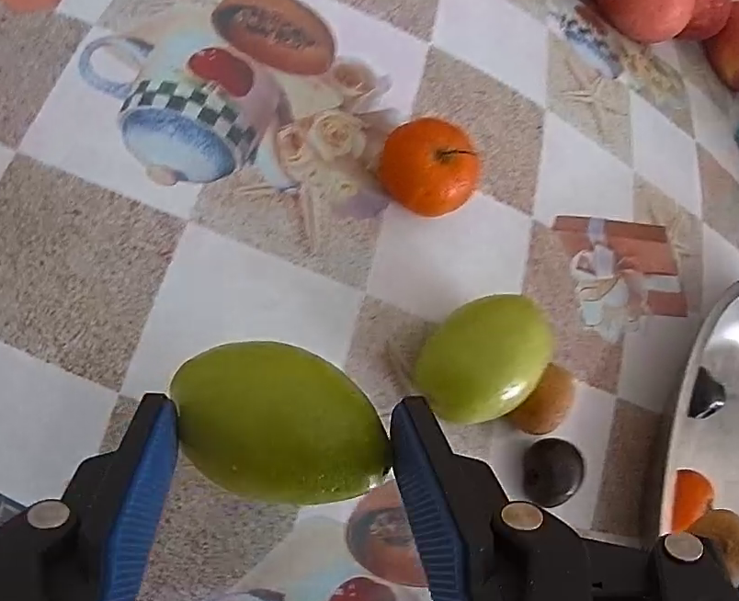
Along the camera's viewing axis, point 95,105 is 172 millimetres out.
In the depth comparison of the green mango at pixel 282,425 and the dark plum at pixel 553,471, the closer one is the green mango.
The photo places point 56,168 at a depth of 162 millimetres.
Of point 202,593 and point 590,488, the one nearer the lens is point 202,593.
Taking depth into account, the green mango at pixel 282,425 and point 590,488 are 167 millimetres apart.
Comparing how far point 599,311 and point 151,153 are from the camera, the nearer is point 151,153.
